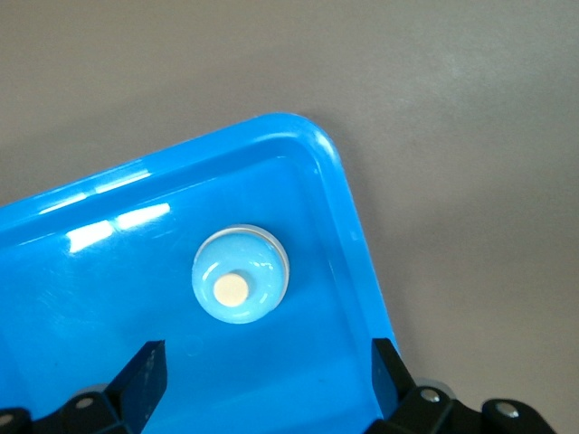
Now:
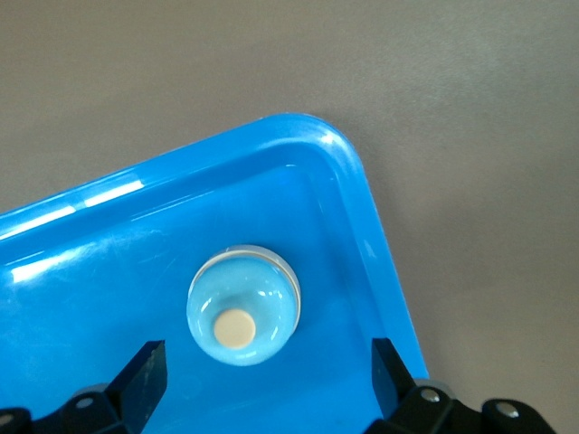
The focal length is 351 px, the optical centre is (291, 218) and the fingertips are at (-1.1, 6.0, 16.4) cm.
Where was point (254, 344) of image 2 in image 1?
[248, 303]
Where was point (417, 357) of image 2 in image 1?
[386, 327]
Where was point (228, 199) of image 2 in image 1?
[228, 185]
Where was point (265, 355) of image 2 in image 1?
[257, 315]
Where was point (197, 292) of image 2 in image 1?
[201, 262]
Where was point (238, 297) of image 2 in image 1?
[235, 265]
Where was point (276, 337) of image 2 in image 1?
[266, 300]
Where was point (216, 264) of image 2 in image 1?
[217, 239]
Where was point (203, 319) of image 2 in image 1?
[205, 283]
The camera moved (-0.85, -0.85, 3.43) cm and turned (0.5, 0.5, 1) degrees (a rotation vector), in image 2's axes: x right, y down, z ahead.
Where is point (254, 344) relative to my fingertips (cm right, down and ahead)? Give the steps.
Match in image 1: (248, 303)
Lens distortion: small
With the camera's turn undone = (248, 303) rotated by (-0.5, -0.5, -1) degrees = (246, 307)
Parallax in y = 307 − 344 = -37 px
Pixels from centre = 307 − 218 = 89 px
Depth = (focal length × move down − pixels from centre × move ahead) ÷ parallax = (351 × (-0.85) − 89 × 3.43) ÷ (-37) = (-298.35 − 305.27) ÷ (-37) = -603.62 ÷ (-37) = 16.3 cm
Right of the camera = (x − centre x) × depth ÷ focal length = (254 − 291) × 16.3 ÷ 351 = -1.7 cm
Down from the camera = (y − centre y) × depth ÷ focal length = (344 − 218) × 16.3 ÷ 351 = 5.9 cm
From the fingertips = (right, down, depth) − fingertips = (-1.7, 5.9, 16.3) − (-1.1, 6.0, 16.4) = (-0.6, -0.1, -0.1) cm
Between the fingers? yes
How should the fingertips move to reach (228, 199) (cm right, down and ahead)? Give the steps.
Match in image 1: (228, 185)
Lens distortion: small
With the camera's turn undone = (228, 185) rotated by (-0.5, -0.5, -1) degrees = (224, 189)
Parallax in y = 189 − 199 = -10 px
Pixels from centre = 189 − 218 = -29 px
Depth = (focal length × move down − pixels from centre × move ahead) ÷ parallax = (351 × (-0.85) − (-29) × 3.43) ÷ (-10) = (-298.35 − (-99.47)) ÷ (-10) = -198.88 ÷ (-10) = 19.9 cm
Right of the camera = (x − centre x) × depth ÷ focal length = (228 − 291) × 19.9 ÷ 351 = -3.6 cm
Down from the camera = (y − centre y) × depth ÷ focal length = (199 − 218) × 19.9 ÷ 351 = -1.1 cm
From the fingertips = (right, down, depth) − fingertips = (-3.6, -1.1, 19.9) − (-1.1, 6.0, 16.4) = (-2.5, -7.1, 3.5) cm
Between the fingers? no
